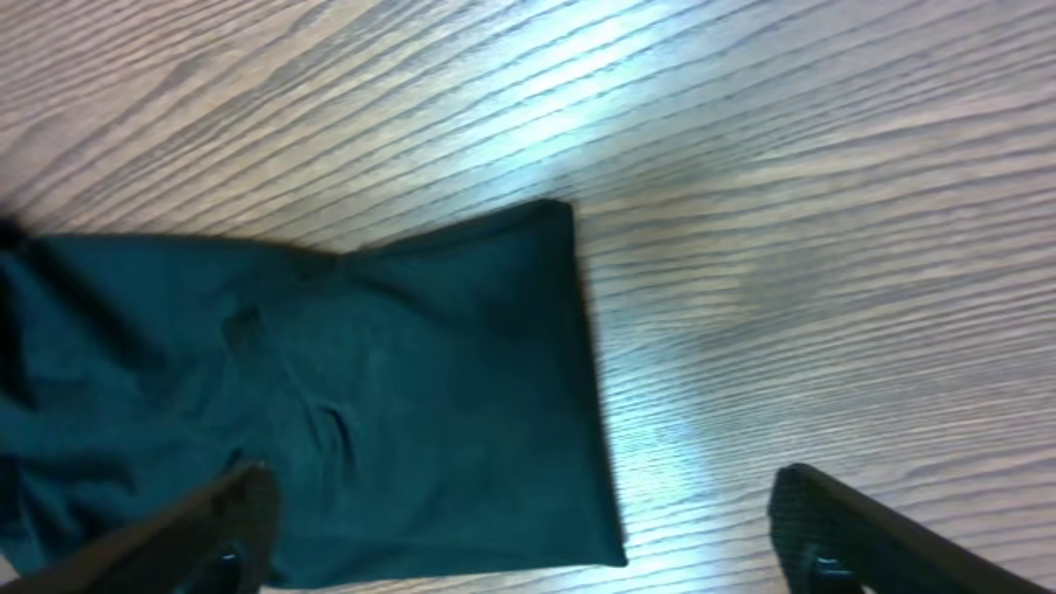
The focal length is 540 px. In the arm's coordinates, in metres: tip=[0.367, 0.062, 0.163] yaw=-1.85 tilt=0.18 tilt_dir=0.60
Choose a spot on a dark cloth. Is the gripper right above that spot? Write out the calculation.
Dark cloth: at (380, 368)
Where the gripper would land: (576, 259)
Gap right in the picture ~ -0.104 m
Gap up in the picture ~ -0.066 m
Picture right, in the arm's axes = (cos(yaw), sin(yaw)) = (cos(-1.85), sin(-1.85)) = (-0.276, -0.961)
Picture up, in the arm's axes = (-sin(yaw), cos(yaw)) = (0.961, -0.276)
Move = gap right * picture right + gap up * picture up = -0.104 * (-0.276, -0.961) + (-0.066) * (0.961, -0.276) = (-0.035, 0.118) m
Goal = tip + move = (0.367, 0.062) + (-0.035, 0.118) = (0.332, 0.180) m
Distance to move = sqrt((-0.035)**2 + 0.118**2) = 0.123 m
Lined up (within 0.02 m)? 0.123 >= 0.02, so no
